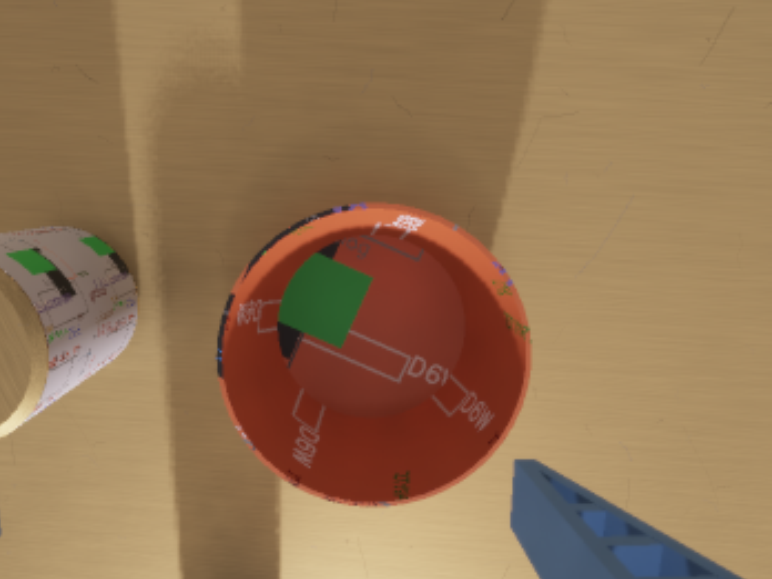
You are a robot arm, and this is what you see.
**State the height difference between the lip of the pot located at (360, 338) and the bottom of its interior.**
6.6 cm

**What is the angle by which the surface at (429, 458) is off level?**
78 degrees

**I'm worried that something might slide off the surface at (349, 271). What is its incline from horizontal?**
0 degrees

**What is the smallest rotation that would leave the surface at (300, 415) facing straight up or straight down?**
74 degrees

